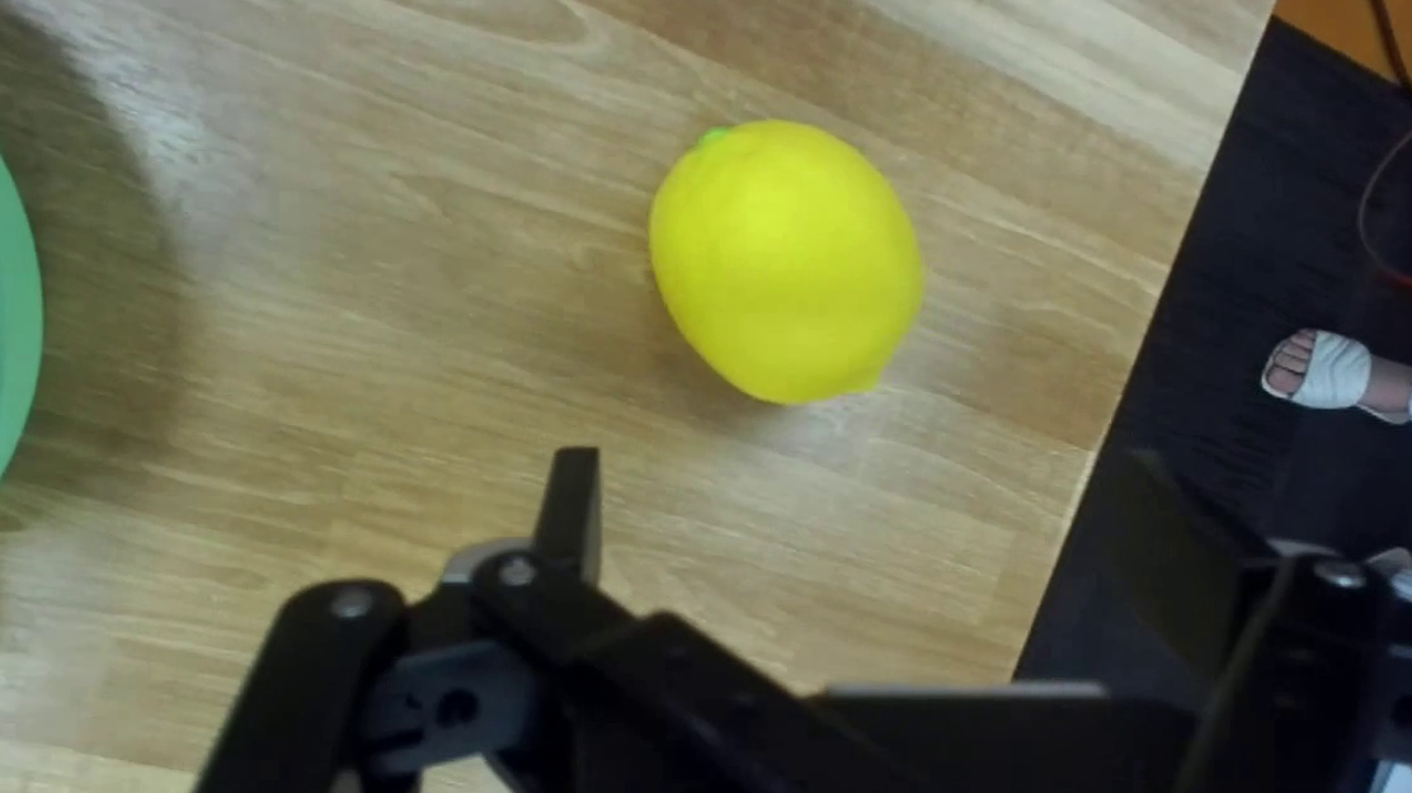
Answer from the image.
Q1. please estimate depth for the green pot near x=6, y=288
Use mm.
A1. 150 mm.

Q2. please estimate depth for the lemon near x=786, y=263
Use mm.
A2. 169 mm.

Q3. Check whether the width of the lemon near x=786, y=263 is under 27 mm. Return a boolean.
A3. False

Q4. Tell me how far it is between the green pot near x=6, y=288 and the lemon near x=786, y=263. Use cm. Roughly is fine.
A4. 13 cm.

